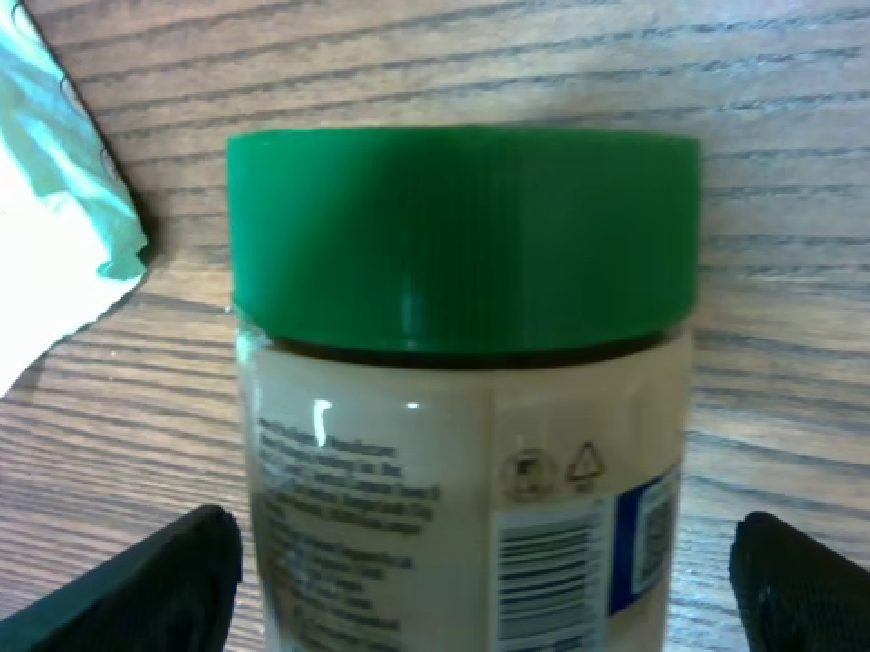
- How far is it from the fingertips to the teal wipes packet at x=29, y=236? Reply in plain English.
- The teal wipes packet at x=29, y=236 lies roughly 0.111 m from the fingertips.
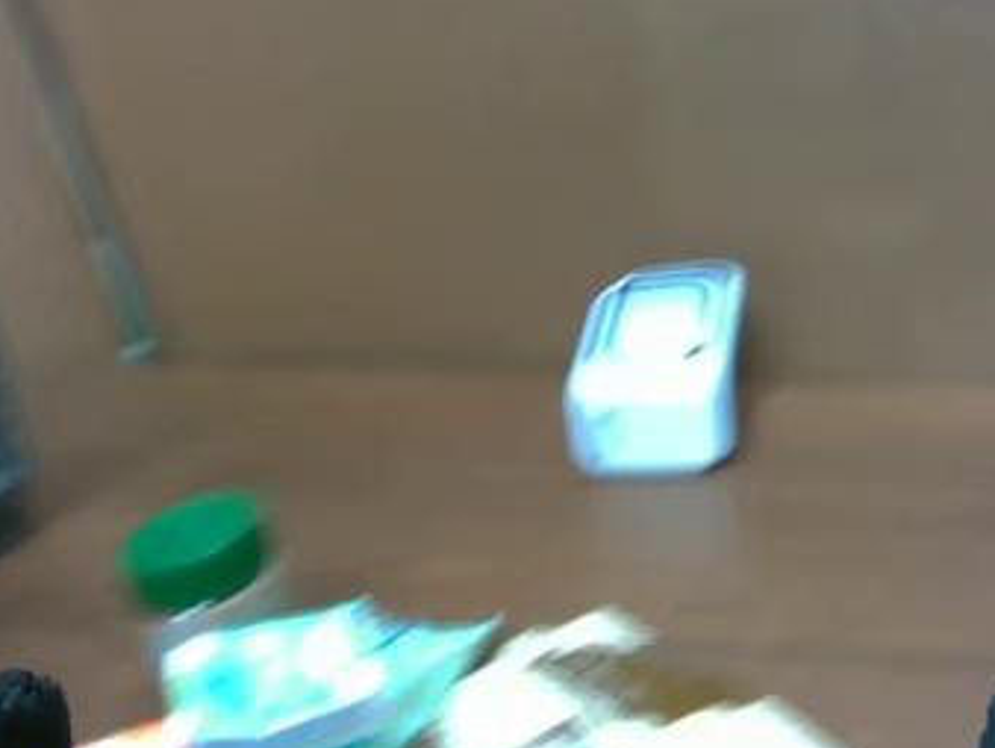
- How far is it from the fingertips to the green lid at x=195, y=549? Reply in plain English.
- The green lid at x=195, y=549 lies roughly 0.358 m from the fingertips.
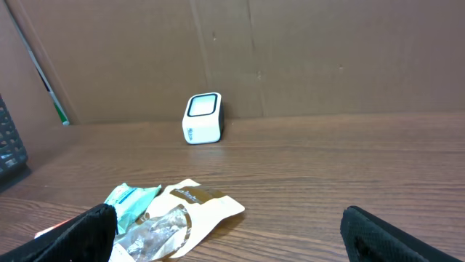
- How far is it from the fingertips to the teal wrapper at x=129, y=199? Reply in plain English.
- The teal wrapper at x=129, y=199 lies roughly 0.330 m from the fingertips.
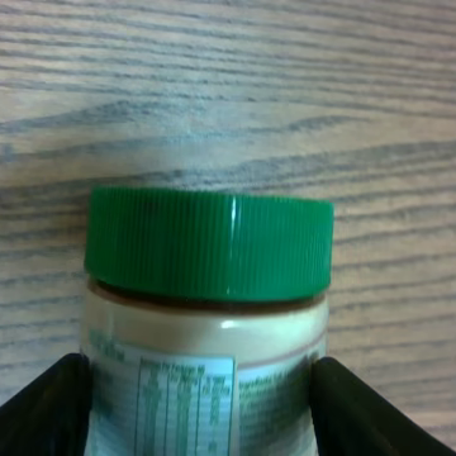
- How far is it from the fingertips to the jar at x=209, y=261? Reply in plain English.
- The jar at x=209, y=261 lies roughly 0.038 m from the fingertips.
